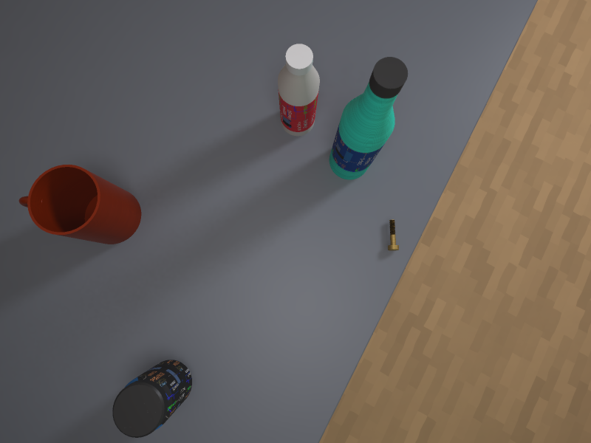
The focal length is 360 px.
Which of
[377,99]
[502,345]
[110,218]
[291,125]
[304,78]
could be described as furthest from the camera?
[502,345]

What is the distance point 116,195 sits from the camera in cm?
45.2

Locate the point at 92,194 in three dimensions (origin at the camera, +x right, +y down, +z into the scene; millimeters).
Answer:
(-291, -39, 512)

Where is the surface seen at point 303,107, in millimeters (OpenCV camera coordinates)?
(11, -145, 452)

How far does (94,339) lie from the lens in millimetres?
492

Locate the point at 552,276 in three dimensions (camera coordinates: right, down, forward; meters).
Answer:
(0.839, 0.180, 1.166)

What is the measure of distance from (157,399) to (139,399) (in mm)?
20

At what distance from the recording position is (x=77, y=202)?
49.3cm

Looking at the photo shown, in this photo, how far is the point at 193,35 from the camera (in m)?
0.567

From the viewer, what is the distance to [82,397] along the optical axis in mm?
480

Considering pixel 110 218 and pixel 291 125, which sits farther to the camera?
pixel 291 125

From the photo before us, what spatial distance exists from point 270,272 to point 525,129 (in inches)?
46.68

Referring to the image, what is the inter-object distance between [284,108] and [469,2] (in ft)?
1.240

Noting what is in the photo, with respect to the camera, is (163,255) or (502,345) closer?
(163,255)

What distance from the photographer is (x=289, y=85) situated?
41.7 centimetres

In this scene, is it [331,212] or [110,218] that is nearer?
[110,218]

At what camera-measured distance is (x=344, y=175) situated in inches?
20.23

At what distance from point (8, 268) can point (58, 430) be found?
234 millimetres

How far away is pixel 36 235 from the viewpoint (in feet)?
1.689

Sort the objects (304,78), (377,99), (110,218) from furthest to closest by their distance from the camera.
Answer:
(110,218), (304,78), (377,99)

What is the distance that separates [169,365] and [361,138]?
36.5 cm

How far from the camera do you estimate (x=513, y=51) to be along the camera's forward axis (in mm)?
1293

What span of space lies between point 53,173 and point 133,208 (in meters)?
0.103
